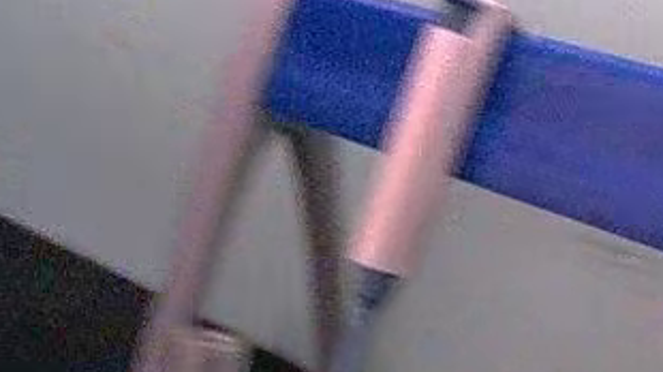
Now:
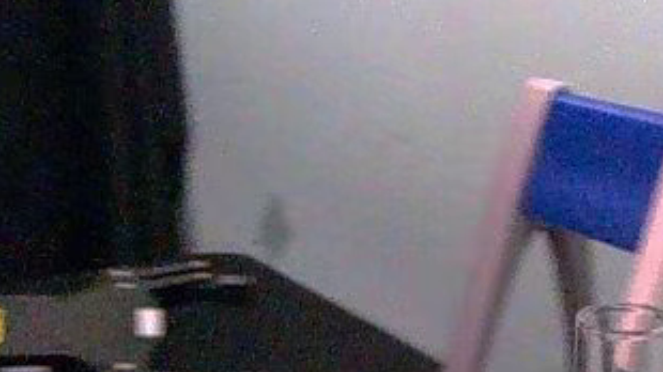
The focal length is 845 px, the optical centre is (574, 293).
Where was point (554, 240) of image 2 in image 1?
[297, 144]
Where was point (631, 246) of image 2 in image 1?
[380, 145]
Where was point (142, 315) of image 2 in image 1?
out of view
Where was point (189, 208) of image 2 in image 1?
out of view
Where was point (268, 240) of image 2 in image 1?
out of view
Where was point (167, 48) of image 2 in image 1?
out of view
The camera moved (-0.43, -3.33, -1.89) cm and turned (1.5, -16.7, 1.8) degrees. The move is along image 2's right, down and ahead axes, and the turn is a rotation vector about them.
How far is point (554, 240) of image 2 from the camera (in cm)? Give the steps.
Same point in image 1: (297, 144)
Lens distortion: small
With the camera's turn undone = (297, 144) rotated by (-1.5, 16.7, -1.8) degrees = (549, 178)
Parallax in y = 178 - 240 = -62 px
Pixels from centre = 178 - 293 = -115 px
Depth = (focal length * move down - pixels from centre * move ahead) / parallax = (845 * (-3.33) - (-115) * (-1.89)) / (-62) = (-2813.85 - 217.35) / (-62) = -3031.2 / (-62) = 48.9 cm
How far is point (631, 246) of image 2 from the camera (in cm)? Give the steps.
Same point in image 1: (380, 145)
Lens distortion: small
With the camera's turn undone = (380, 145) rotated by (-1.5, 16.7, -1.8) degrees = (626, 173)
Parallax in y = 173 - 246 = -73 px
Pixels from centre = 173 - 293 = -120 px
Depth = (focal length * move down - pixels from centre * move ahead) / parallax = (845 * (-3.33) - (-120) * (-1.89)) / (-73) = (-2813.85 - 226.8) / (-73) = -3040.65 / (-73) = 41.7 cm
